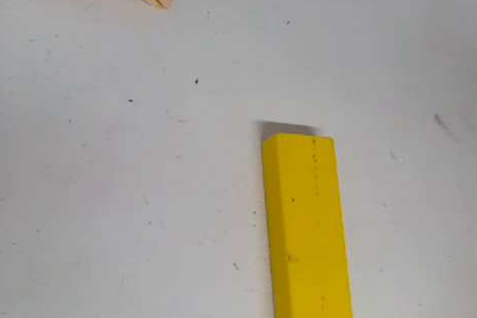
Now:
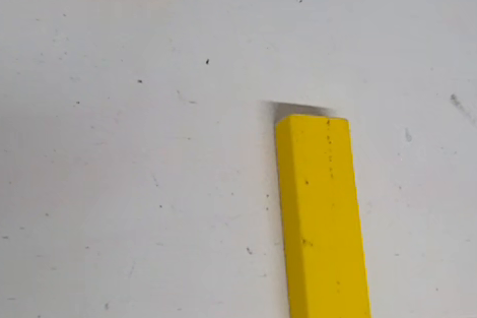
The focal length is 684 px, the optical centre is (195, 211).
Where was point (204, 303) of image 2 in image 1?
[191, 317]
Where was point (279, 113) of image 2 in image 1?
[267, 132]
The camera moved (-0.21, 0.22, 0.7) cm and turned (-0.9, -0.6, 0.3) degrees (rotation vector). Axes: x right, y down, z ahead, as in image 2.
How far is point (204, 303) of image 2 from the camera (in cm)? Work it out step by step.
Match in image 1: (191, 317)
Lens distortion: small, but non-square pixels can throw off triangulation
Depth ~ 26.7 cm
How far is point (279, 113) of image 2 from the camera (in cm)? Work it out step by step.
Match in image 1: (267, 132)
Lens distortion: small, but non-square pixels can throw off triangulation
Depth ~ 30.2 cm
